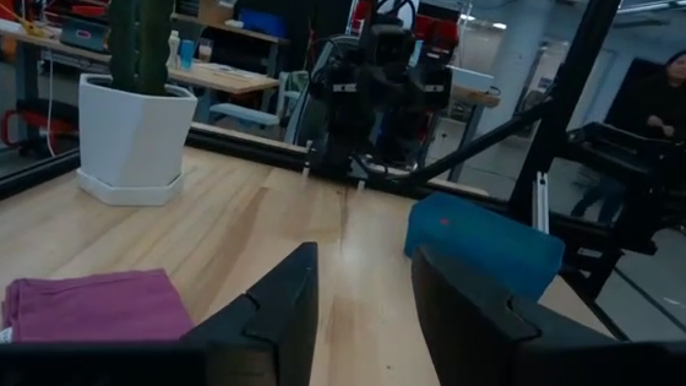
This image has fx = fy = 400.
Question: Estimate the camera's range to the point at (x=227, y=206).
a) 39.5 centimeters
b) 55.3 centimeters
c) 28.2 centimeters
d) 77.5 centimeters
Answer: b

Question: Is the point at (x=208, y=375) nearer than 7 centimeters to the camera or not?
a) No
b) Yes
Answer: b

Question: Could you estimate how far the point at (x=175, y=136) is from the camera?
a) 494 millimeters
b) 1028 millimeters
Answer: a

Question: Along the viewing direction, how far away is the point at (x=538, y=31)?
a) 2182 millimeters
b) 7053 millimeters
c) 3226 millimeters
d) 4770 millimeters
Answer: d

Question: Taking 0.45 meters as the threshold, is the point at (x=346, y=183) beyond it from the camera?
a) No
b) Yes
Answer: b

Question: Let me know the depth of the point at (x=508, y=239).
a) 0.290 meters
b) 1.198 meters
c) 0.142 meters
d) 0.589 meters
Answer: d

